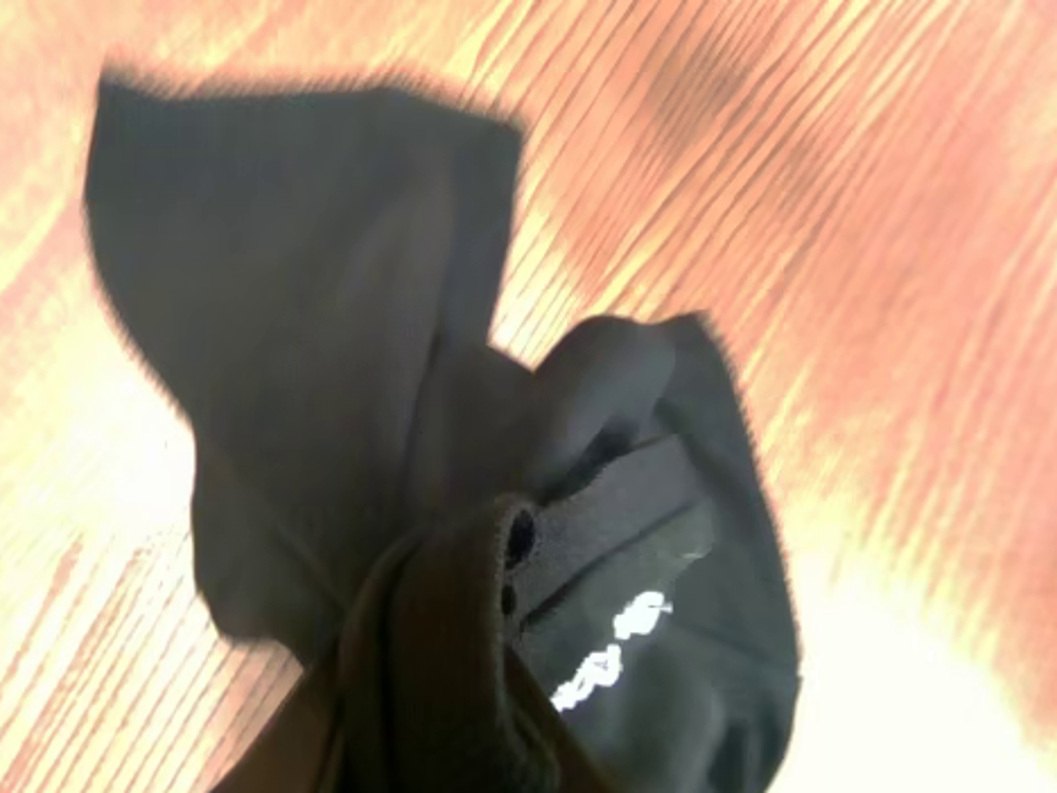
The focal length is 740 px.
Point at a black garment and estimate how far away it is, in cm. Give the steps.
Position in the image: (380, 498)
Opposite edges: (194, 489), (733, 387)
Size in the image = √((733 − 194)² + (489 − 387)²) = 549 px
True size ≈ 25.2 cm
Depth = focal length × true size / size in the image = 740 × 25.2 / 549 = 34.0 cm
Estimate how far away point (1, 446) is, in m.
0.32
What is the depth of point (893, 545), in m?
0.34
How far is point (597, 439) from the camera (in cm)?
31.2
